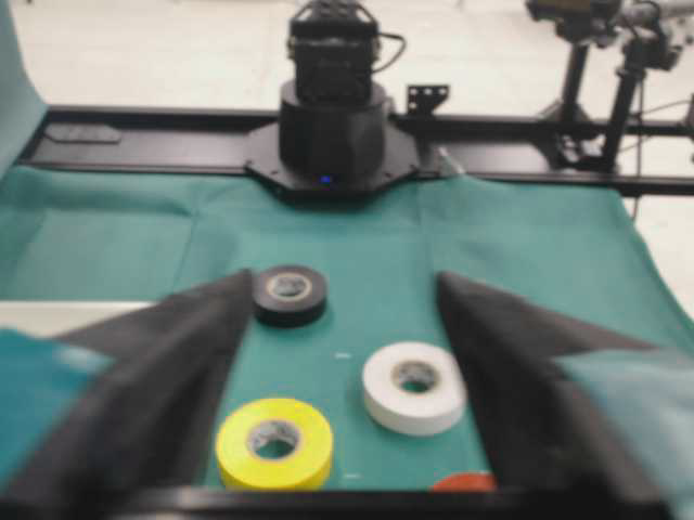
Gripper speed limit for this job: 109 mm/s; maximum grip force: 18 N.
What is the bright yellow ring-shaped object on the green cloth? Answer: It is a roll of yellow tape.
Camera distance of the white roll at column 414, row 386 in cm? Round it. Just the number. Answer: 52
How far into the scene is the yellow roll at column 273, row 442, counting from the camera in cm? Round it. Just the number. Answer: 48
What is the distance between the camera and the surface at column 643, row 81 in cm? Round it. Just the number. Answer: 80
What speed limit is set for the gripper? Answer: 109 mm/s
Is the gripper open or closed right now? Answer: It's open.
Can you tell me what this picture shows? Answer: A gripper's blurry fingers reach over a table covered in green cloth with several rolls of tape on it, and black equipment is mounted on a rail at the back.
